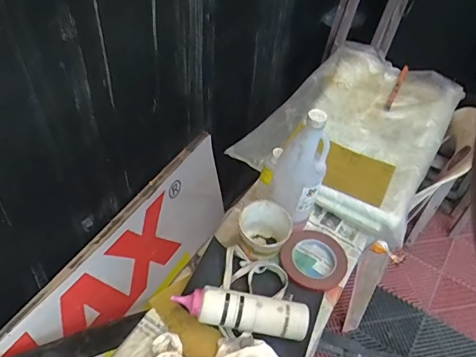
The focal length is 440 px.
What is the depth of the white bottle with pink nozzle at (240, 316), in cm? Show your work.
Edge pixels: (171, 299), (309, 324)
Real size ~ 21.6 cm
Size in the image = sqrt((309 - 171)**2 + (324 - 299)**2) = 140 px
Distance = focal length * real size / size in the image = 440 * 21.6 / 140 = 67.9 cm
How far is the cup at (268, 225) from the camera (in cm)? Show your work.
Edge pixels: (265, 199), (265, 258)
Real size ~ 10.3 cm
Size in the image = 258 - 199 = 59 px
Distance = focal length * real size / size in the image = 440 * 10.3 / 59 = 76.8 cm
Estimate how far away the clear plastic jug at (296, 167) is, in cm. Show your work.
Edge pixels: (323, 111), (286, 210)
Real size ~ 18.1 cm
Size in the image = sqrt((323 - 286)**2 + (210 - 111)**2) = 106 px
Distance = focal length * real size / size in the image = 440 * 18.1 / 106 = 75.1 cm
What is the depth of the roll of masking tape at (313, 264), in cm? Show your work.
Edge pixels: (280, 260), (347, 260)
Real size ~ 12.1 cm
Size in the image = 347 - 280 = 67 px
Distance = focal length * real size / size in the image = 440 * 12.1 / 67 = 79.5 cm
